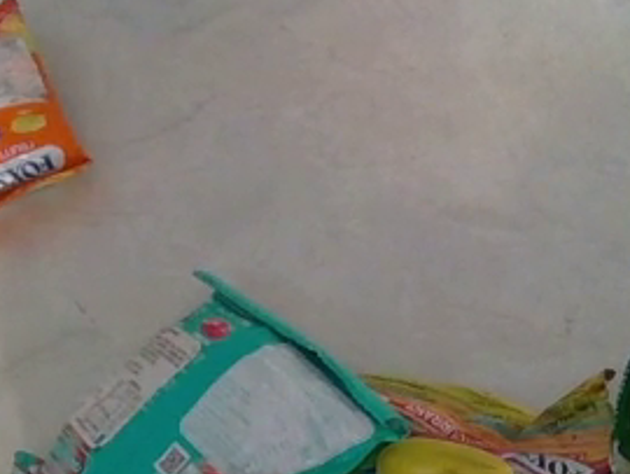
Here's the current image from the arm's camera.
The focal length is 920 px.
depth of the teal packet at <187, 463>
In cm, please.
32.5
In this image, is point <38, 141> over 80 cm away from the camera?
No.
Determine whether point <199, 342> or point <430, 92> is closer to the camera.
point <199, 342>
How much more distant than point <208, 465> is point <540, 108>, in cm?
14.7
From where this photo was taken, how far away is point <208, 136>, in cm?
49.4
